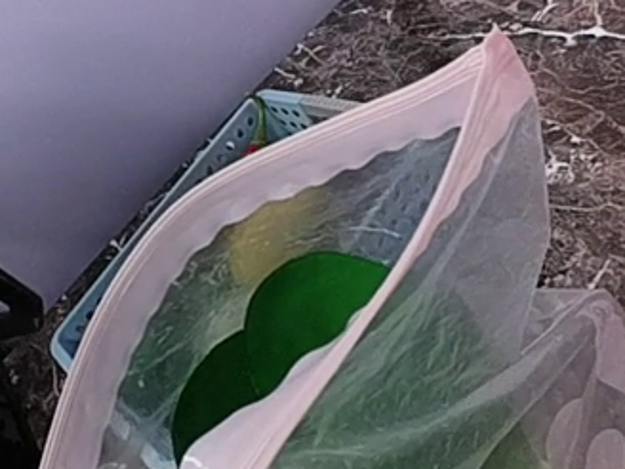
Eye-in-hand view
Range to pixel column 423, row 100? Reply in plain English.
From the lens, pixel column 423, row 100 is about 128 mm away.
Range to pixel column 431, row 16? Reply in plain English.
From the lens, pixel column 431, row 16 is about 670 mm away.
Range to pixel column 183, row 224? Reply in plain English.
From the lens, pixel column 183, row 224 is about 161 mm away.
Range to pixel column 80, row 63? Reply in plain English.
From the lens, pixel column 80, row 63 is about 671 mm away.
